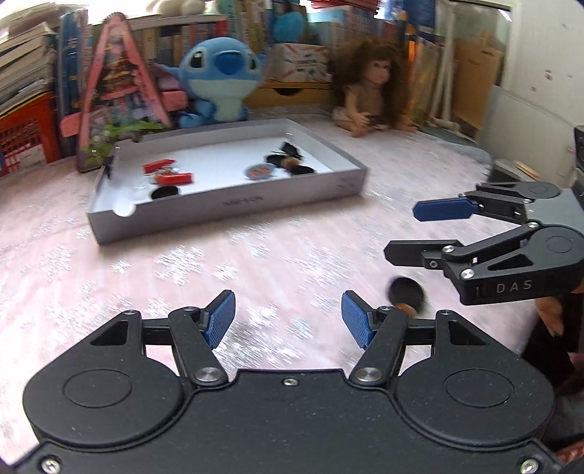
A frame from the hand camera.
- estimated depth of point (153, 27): 37 centimeters.
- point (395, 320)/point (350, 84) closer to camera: Point (395, 320).
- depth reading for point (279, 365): 15 centimeters.
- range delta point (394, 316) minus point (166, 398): 5 centimeters.
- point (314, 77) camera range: 58 centimeters.
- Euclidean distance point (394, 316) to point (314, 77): 63 centimeters.
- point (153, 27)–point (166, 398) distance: 59 centimeters.
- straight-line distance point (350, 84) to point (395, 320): 58 centimeters.
